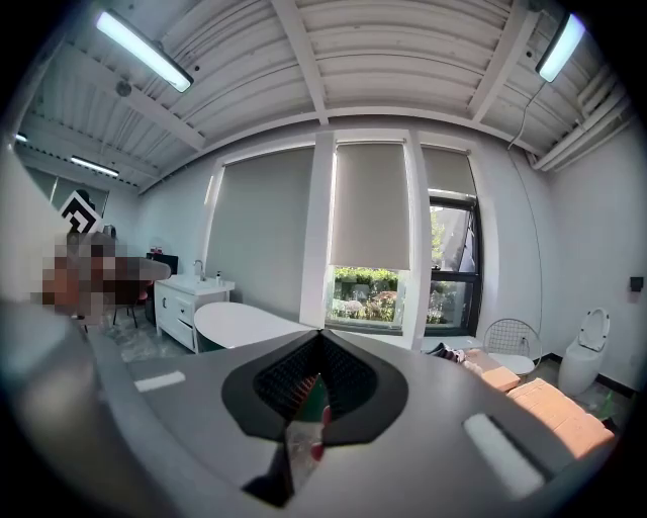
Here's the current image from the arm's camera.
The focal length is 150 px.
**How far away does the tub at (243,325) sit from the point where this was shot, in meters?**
1.167 meters from the camera.

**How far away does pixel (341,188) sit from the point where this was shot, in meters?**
1.521 meters from the camera.

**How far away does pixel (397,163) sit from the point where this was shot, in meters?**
1.403 meters from the camera.

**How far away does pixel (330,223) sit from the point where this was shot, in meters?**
1.407 meters from the camera.

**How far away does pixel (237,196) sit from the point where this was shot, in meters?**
1.844 meters from the camera.

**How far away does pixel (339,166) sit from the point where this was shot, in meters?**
1.550 meters from the camera.

